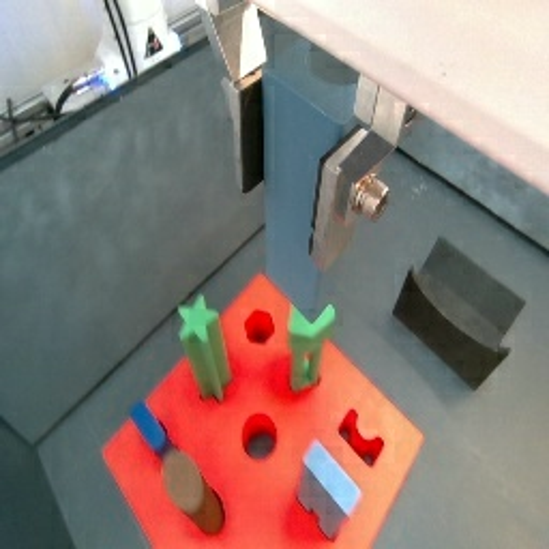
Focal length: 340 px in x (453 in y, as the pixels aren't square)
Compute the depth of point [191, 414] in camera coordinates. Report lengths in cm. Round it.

~35 cm.

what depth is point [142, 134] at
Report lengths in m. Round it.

~0.43 m.

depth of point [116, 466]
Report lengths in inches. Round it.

~13 in.

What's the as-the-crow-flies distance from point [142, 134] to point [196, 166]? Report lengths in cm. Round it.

~7 cm.

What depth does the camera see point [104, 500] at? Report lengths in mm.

~359 mm.

